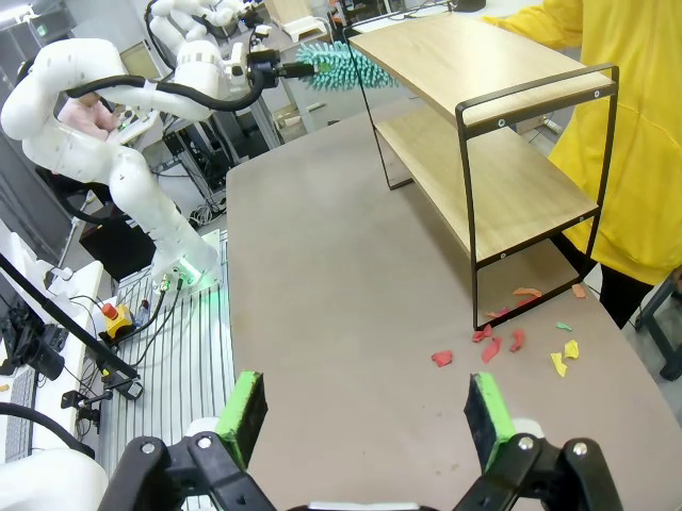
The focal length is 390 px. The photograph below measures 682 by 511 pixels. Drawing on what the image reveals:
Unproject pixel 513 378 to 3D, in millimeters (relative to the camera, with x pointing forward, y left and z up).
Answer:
(484, -242, -160)

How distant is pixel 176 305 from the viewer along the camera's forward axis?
3.295 feet

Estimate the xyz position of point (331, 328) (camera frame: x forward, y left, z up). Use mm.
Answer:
(639, 13, -108)

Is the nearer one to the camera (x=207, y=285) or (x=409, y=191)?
(x=409, y=191)

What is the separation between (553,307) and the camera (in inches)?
20.84

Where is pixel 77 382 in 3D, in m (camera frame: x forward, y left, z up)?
(0.789, 0.670, -0.303)

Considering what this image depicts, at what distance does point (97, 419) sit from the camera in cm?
80.8

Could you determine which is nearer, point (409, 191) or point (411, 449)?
point (411, 449)

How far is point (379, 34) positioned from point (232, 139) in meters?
2.266

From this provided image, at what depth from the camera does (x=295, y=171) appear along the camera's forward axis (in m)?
0.995

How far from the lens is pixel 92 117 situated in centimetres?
218.9

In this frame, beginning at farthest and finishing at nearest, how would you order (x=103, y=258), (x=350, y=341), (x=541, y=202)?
(x=103, y=258)
(x=350, y=341)
(x=541, y=202)

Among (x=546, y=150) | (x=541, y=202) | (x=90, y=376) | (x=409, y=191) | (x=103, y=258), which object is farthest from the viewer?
(x=103, y=258)

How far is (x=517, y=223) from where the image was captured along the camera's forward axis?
0.454 meters

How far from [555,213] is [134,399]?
96.8cm

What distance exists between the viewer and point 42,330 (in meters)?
0.918

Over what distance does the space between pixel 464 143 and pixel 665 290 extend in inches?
51.72

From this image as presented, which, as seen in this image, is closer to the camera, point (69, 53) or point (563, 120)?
point (69, 53)

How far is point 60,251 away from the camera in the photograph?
131.88 inches

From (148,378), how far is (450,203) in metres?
0.822

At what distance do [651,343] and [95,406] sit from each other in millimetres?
1888

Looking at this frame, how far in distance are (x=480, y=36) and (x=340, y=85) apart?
1.356ft

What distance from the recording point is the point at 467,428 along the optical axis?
1.511 ft
